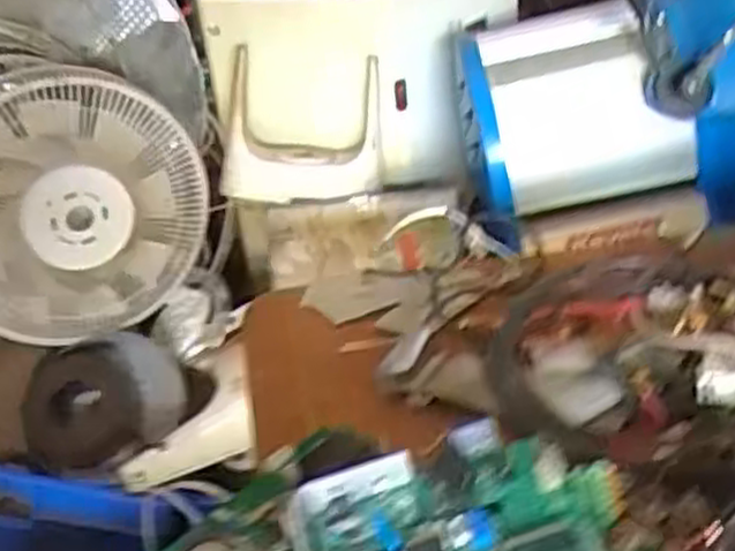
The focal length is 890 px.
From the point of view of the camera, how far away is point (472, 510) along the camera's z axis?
0.453 m

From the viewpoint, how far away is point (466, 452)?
1.568 ft

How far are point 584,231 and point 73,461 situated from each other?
2.298 feet

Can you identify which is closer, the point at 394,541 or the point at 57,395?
the point at 394,541

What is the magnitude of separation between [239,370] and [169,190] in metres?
0.263

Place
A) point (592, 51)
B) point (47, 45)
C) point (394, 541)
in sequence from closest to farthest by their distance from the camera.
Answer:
point (394, 541)
point (592, 51)
point (47, 45)

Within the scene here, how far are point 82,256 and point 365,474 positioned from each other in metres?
0.781

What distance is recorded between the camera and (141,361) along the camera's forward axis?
3.919 feet

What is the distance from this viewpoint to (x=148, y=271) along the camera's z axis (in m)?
1.260

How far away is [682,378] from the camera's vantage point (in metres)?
0.598

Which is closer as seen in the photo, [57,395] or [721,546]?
[721,546]

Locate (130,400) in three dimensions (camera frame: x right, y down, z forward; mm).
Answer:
(-302, 160, 1168)

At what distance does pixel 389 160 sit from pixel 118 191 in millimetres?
358

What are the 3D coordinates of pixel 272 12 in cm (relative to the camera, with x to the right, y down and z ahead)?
(-12.5, -34.8, 116.9)

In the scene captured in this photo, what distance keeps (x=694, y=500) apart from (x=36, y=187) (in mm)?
904

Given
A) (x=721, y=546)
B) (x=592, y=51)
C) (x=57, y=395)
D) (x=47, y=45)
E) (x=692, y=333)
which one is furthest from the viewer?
(x=47, y=45)

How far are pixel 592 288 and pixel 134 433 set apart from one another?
2.264ft

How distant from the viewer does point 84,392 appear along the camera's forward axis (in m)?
1.164

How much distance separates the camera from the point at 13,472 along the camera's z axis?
1127 mm

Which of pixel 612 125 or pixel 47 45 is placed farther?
pixel 47 45

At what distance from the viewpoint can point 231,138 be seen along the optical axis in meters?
1.226

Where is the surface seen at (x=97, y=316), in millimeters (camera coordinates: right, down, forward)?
(-358, 54, 1207)

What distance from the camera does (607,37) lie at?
3.446 feet
